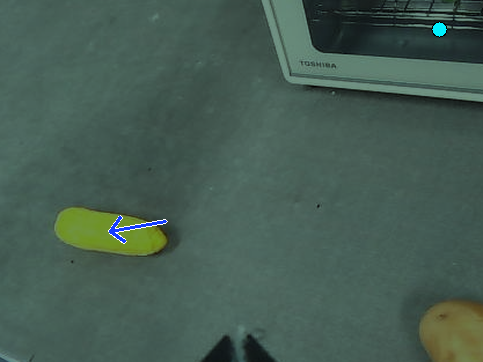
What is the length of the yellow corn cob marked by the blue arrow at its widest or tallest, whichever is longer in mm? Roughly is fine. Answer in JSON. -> {"result_mm": 130}
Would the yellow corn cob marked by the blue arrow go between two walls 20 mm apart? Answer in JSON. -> {"result": false}
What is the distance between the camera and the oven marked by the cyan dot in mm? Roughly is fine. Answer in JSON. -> {"result_mm": 513}
